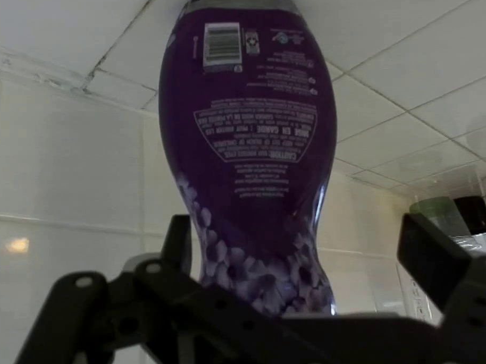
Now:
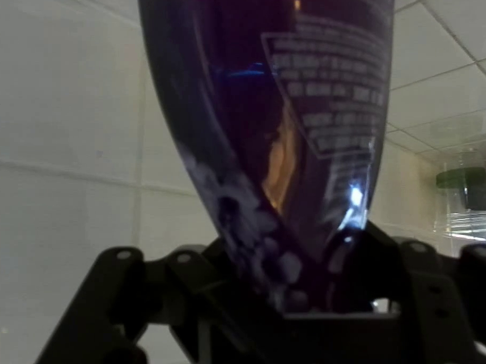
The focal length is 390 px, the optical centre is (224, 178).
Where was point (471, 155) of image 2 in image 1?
[438, 186]
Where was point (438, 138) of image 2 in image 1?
[402, 174]
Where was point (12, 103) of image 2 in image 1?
[44, 177]
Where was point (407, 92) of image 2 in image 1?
[361, 139]
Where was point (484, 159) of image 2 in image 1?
[449, 189]
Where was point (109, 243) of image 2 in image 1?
hidden
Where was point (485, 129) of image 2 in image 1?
[440, 163]
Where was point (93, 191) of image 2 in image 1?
[107, 240]
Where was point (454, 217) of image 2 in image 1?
hidden
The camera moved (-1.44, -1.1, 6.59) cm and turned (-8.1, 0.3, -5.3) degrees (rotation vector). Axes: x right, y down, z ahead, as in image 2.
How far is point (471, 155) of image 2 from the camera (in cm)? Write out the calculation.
In image 1: (438, 186)
Lens distortion: small
Corrected for the turn = (438, 186) rotated by (8.1, -0.3, 5.3) degrees = (437, 151)
Disparity in x = 437 - 471 = -34 px
Pixels from centre = 437 - 224 = 213 px
Depth = (focal length * move right - pixels from centre * move ahead) / disparity = (390 * (-1.44) - 213 * 6.59) / (-34) = (-561.6 - 1403.67) / (-34) = -1965.27 / (-34) = 57.8 cm
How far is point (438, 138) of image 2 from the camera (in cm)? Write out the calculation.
In image 1: (402, 174)
Lens distortion: small
Corrected for the turn = (402, 174) rotated by (8.1, -0.3, 5.3) degrees = (403, 135)
Disparity in x = 403 - 438 = -35 px
Pixels from centre = 403 - 224 = 179 px
Depth = (focal length * move right - pixels from centre * move ahead) / disparity = (390 * (-1.44) - 179 * 6.59) / (-35) = (-561.6 - 1179.61) / (-35) = -1741.21 / (-35) = 49.7 cm
